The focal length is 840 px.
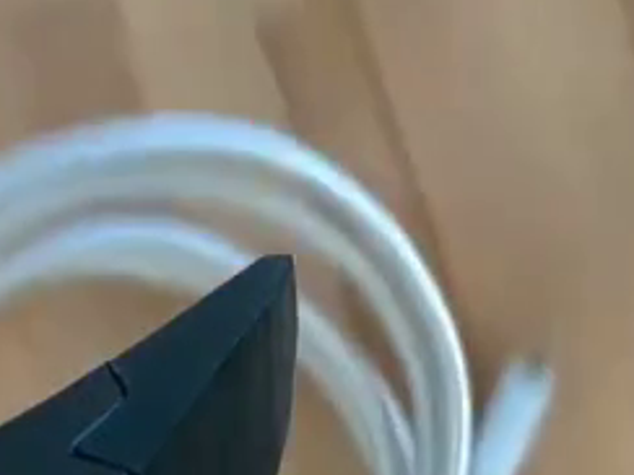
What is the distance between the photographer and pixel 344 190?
0.617 ft

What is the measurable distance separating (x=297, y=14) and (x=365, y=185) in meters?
0.042

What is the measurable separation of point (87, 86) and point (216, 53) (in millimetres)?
32

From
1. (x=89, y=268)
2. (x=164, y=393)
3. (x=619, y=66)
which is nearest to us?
(x=164, y=393)

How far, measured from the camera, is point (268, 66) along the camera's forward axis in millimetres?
193

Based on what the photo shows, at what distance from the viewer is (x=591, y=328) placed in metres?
0.181

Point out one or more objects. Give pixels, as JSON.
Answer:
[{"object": "white cable", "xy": [110, 292]}]

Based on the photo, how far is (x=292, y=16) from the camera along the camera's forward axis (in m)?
0.192

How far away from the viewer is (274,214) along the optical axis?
19.4 centimetres

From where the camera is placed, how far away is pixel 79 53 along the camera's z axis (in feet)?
0.661

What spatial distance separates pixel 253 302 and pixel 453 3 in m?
0.116

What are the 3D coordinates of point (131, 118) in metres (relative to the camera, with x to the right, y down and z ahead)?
(-0.042, -0.028, 0.200)

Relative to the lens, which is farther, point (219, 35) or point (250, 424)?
point (219, 35)

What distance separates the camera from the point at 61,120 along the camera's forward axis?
0.203 meters

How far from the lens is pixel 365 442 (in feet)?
0.626

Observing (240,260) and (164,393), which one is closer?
(164,393)

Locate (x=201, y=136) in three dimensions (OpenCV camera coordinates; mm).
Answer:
(-26, -23, 194)

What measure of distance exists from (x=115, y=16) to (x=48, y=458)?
0.507 ft
